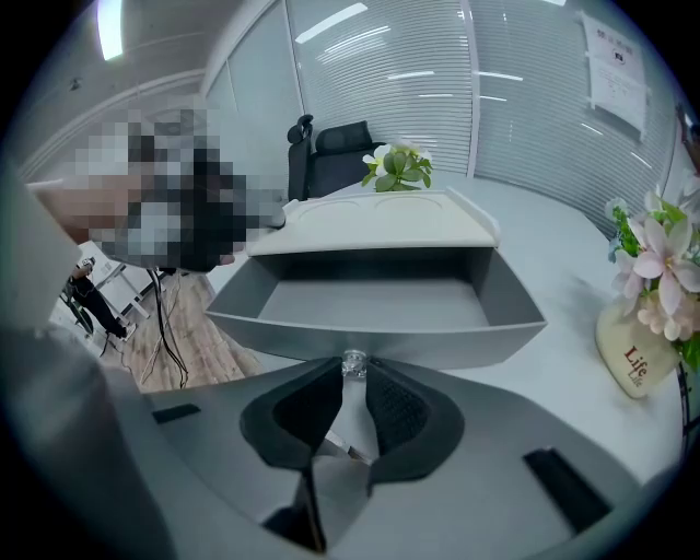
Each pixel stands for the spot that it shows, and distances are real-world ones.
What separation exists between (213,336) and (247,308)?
138.1 cm

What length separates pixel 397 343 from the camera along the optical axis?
0.103m

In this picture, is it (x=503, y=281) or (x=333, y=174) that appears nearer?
(x=503, y=281)

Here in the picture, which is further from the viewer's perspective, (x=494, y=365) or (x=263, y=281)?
(x=263, y=281)

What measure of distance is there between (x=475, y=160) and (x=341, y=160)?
714 millimetres

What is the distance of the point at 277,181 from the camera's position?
5.050 feet

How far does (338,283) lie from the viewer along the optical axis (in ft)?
0.632

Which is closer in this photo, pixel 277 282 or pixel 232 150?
pixel 277 282

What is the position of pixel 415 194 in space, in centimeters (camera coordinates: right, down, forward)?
(8.7, -12.0, 21.4)

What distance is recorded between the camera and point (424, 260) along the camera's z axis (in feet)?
0.653

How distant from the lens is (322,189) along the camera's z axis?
3.087 ft

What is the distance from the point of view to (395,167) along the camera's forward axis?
21.9 cm

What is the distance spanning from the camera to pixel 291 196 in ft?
3.740

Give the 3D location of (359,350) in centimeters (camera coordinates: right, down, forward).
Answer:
(0.4, 5.2, 11.1)

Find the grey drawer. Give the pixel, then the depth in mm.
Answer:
[372, 301], 167 mm

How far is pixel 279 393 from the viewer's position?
5.7 centimetres

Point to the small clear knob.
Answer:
(352,362)

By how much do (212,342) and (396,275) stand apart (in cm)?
146.6

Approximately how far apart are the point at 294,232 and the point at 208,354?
4.572ft
